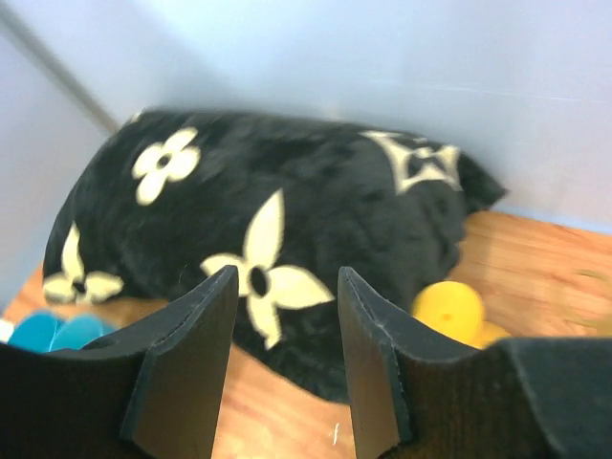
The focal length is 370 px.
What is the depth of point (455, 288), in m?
0.393
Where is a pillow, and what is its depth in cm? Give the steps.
Position in the image: (189, 193)
Edges: (233, 339), (310, 120)
Apparent size = sqrt((310 - 233)^2 + (339 - 120)^2) = 232 px
True size ≈ 31.0 cm
Depth = focal length * true size / apparent size = 370 * 31.0 / 232 = 49.4 cm
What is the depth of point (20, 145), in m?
0.766
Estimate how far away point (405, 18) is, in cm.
40.5
